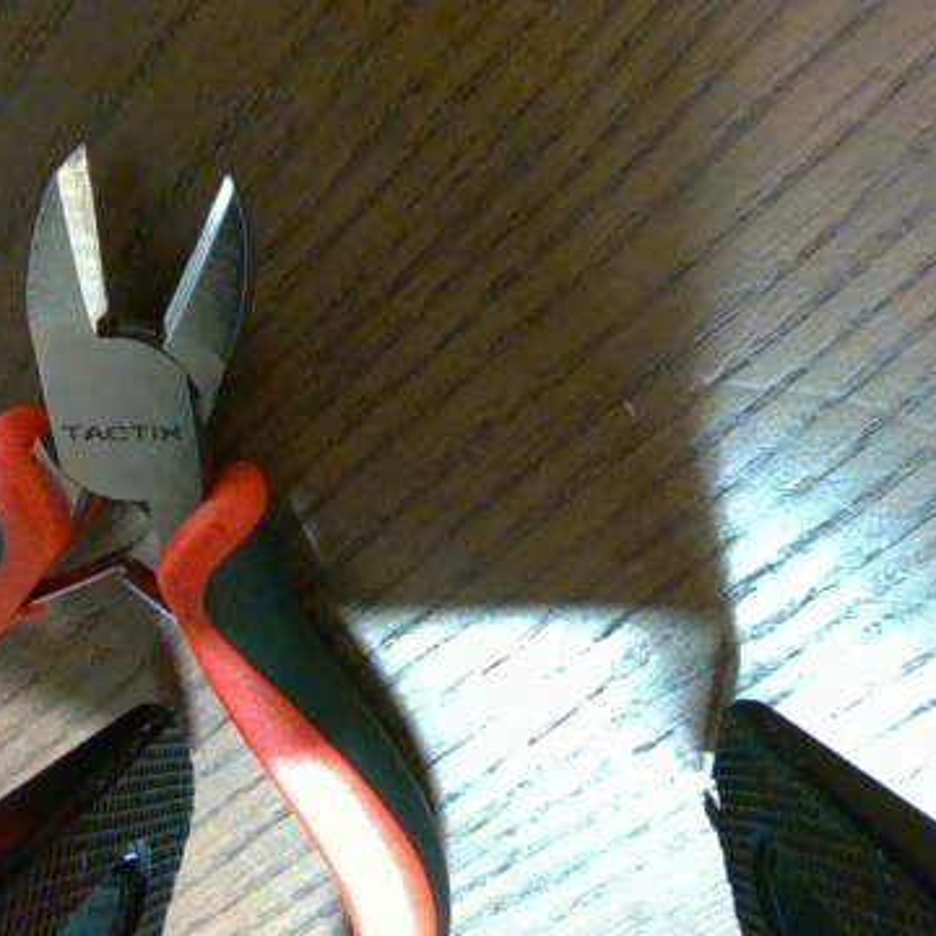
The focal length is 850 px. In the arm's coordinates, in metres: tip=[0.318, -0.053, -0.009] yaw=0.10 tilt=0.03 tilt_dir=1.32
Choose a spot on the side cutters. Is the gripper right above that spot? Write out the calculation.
Side cutters: pixel (120, 443)
Spot straight below the gripper: (435, 740)
Gap right in the picture ≈ -0.028 m
Gap up in the picture ≈ 0.042 m
Picture right, in the arm's axes = (cos(yaw), sin(yaw)) = (cos(0.10), sin(0.10)) = (0.995, 0.100)
Picture up, in the arm's axes = (-sin(yaw), cos(yaw)) = (-0.100, 0.995)
Move = gap right · picture right + gap up · picture up = -0.028 · (0.995, 0.100) + 0.042 · (-0.100, 0.995) = (-0.032, 0.039) m
New position = tip + move = (0.318, -0.053) + (-0.032, 0.039) = (0.286, -0.014) m
Distance to move = √((-0.032)² + 0.039²) = 0.050 m
Lined up (within 0.02 m)? 0.050 ≥ 0.02, so no
